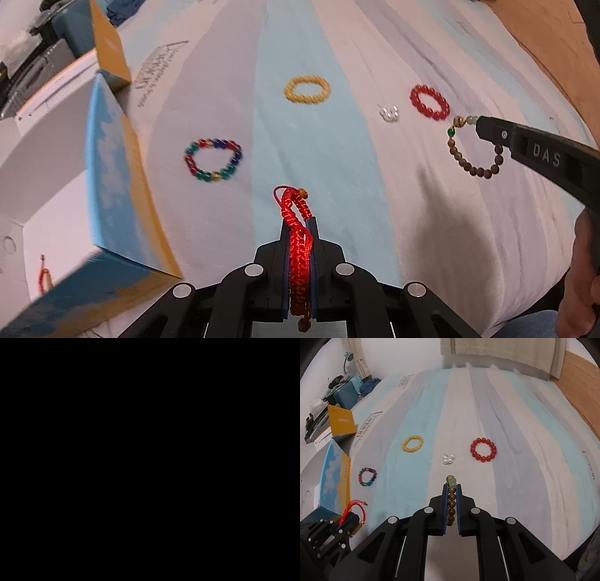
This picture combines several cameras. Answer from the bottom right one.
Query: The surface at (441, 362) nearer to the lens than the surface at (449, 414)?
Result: no
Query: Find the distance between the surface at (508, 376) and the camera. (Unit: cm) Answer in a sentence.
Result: The surface at (508, 376) sits 69.5 cm from the camera.
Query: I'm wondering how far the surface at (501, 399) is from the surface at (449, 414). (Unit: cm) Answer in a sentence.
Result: The distance separating the surface at (449, 414) and the surface at (501, 399) is roughly 29.0 cm.
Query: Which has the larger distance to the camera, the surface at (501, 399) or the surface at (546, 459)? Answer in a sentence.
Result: Between the surface at (501, 399) and the surface at (546, 459), the object deeper in the scene is the surface at (501, 399).
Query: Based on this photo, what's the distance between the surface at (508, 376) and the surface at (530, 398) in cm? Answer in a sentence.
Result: Between the surface at (508, 376) and the surface at (530, 398), the distance is 36.1 cm.
